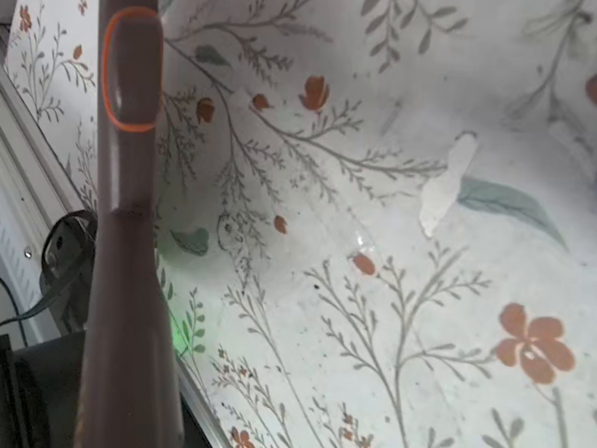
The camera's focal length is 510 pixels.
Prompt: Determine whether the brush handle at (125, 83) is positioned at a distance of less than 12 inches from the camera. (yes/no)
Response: Yes

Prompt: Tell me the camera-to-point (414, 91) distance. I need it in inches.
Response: Approx. 7.1 inches

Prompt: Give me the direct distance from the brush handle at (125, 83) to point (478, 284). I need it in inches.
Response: Approx. 4.7 inches

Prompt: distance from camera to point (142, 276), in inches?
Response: Approx. 4.8 inches

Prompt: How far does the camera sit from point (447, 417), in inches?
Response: Approx. 7.4 inches

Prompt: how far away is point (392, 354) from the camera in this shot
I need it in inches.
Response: Approx. 7.7 inches

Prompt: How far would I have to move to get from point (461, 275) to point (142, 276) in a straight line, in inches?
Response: Approx. 4.0 inches

